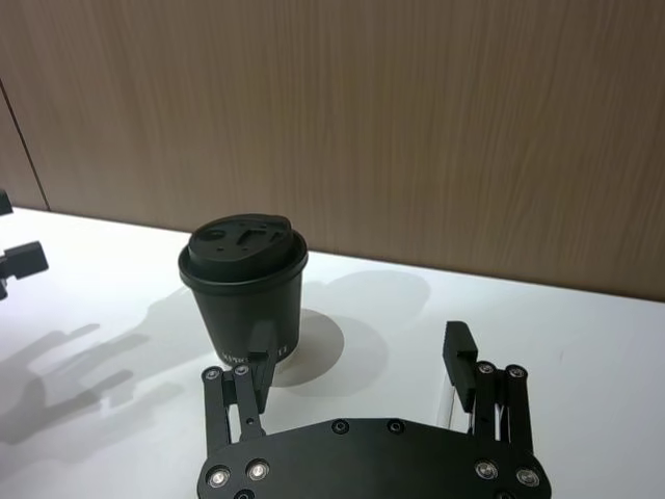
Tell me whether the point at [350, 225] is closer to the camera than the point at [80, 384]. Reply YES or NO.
NO.

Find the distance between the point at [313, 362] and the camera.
Approx. 32.6 cm.

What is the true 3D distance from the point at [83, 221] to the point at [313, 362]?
Approx. 43.5 cm.

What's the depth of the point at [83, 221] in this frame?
Approx. 57.0 cm.

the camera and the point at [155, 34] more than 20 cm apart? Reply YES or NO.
YES.

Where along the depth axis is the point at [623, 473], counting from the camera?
Approx. 24.4 cm.

